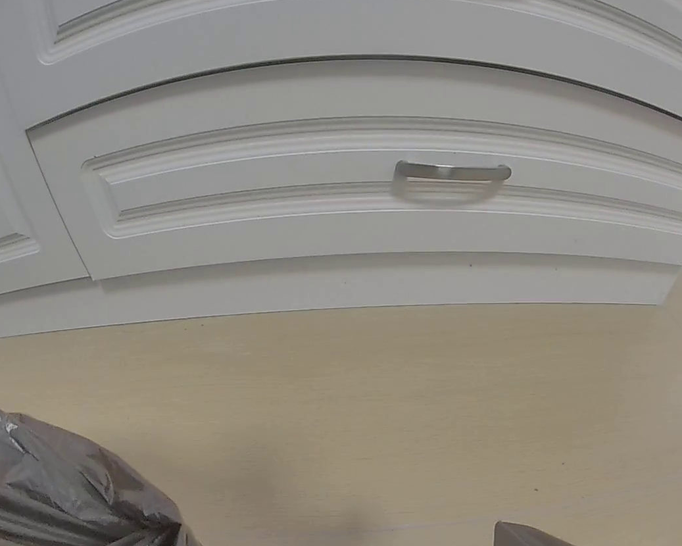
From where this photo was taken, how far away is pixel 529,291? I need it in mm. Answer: Approximately 407 mm
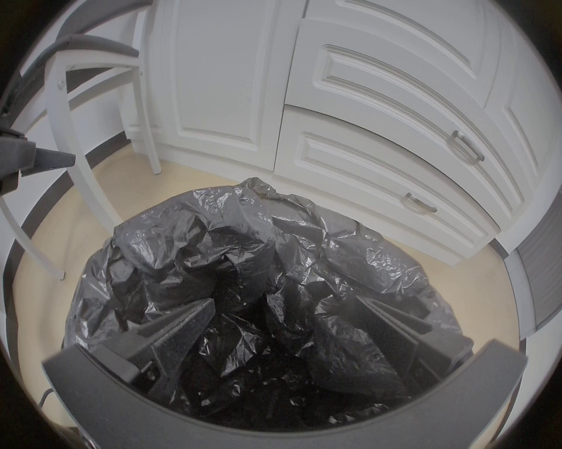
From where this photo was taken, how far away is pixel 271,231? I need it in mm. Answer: Approximately 82 mm
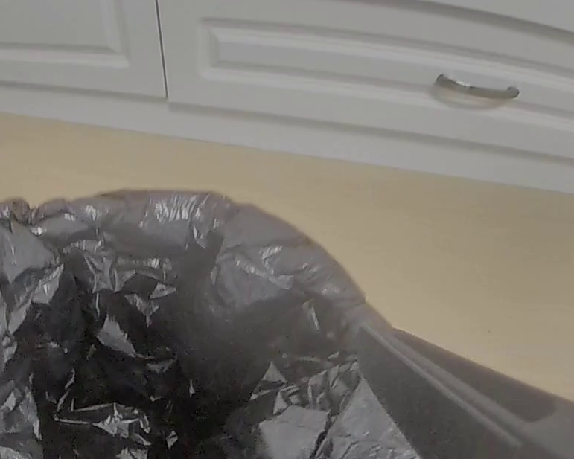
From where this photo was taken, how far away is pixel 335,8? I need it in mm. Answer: Approximately 387 mm
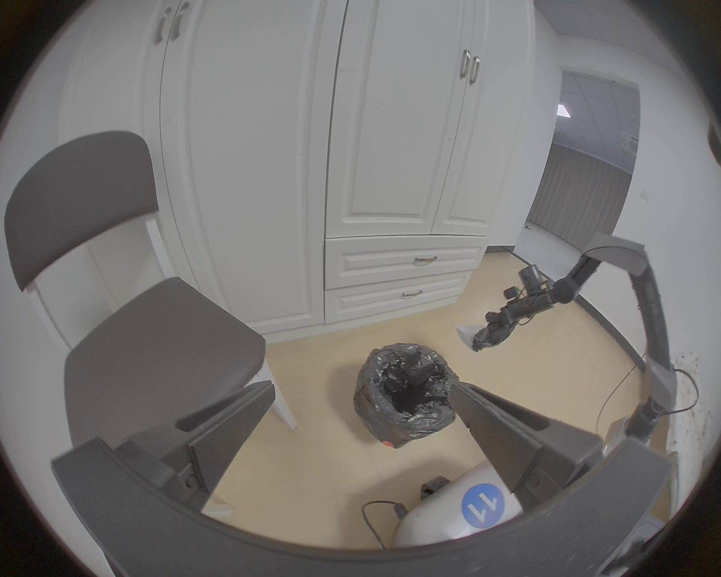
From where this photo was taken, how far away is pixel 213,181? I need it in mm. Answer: Approximately 351 mm
